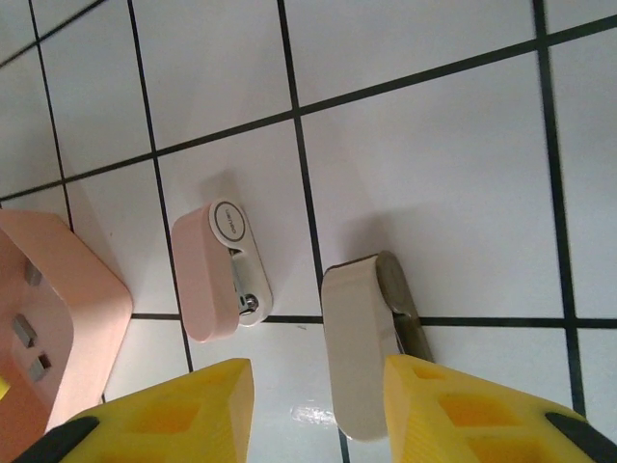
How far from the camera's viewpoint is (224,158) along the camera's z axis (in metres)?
0.203

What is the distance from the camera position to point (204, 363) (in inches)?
9.07

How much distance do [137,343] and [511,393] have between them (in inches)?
9.81

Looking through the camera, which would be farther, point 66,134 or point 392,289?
point 66,134

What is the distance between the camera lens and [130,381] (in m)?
0.268

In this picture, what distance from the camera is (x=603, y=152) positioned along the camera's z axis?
12.7 cm

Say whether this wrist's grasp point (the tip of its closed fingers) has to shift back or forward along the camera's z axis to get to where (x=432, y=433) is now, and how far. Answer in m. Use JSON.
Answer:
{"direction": "back", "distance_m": 0.035}

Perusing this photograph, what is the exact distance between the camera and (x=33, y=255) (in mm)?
232

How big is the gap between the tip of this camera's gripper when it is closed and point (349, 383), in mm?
44

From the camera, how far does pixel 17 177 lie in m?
0.306

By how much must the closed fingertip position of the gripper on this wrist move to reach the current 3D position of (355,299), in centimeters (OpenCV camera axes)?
(1.5, -1.1, 4.7)

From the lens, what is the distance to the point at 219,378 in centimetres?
7.8

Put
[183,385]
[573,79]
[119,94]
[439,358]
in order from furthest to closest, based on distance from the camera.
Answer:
[119,94]
[439,358]
[573,79]
[183,385]

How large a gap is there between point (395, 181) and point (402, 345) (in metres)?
0.068

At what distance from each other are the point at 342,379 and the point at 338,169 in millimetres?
90

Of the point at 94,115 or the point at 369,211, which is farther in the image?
the point at 94,115

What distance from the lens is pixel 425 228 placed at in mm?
158

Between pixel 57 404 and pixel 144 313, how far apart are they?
77mm

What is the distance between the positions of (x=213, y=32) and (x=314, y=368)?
0.181 meters

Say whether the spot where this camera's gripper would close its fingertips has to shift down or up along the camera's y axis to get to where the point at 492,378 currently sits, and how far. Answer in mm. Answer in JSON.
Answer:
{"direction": "down", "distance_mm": 23}

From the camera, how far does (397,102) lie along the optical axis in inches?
6.19

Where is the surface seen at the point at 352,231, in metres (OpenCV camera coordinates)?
(0.020, -0.002, 0.174)

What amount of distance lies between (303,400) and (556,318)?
125 mm

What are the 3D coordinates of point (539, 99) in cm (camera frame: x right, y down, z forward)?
(8.2, -4.8, 13.4)

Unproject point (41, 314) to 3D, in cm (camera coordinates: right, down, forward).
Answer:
(-21.9, 6.5, 31.0)

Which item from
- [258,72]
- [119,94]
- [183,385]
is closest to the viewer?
[183,385]

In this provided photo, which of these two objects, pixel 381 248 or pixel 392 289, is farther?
pixel 381 248
